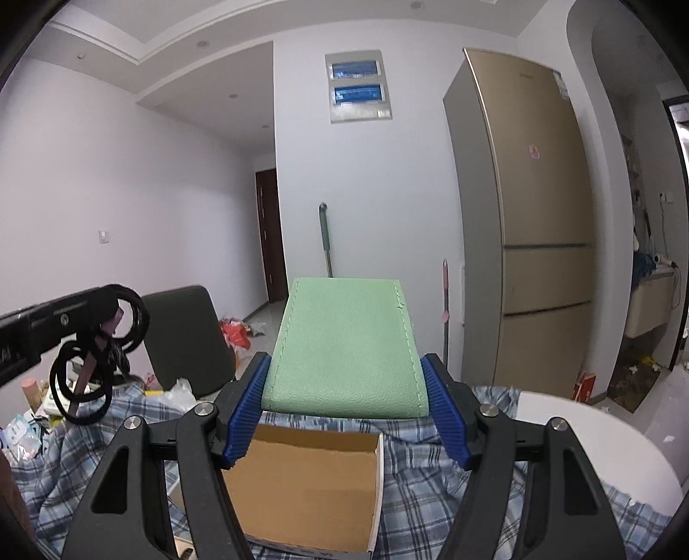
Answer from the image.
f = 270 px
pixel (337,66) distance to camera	1.12m
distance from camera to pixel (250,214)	3.76m
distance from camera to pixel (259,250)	4.04m
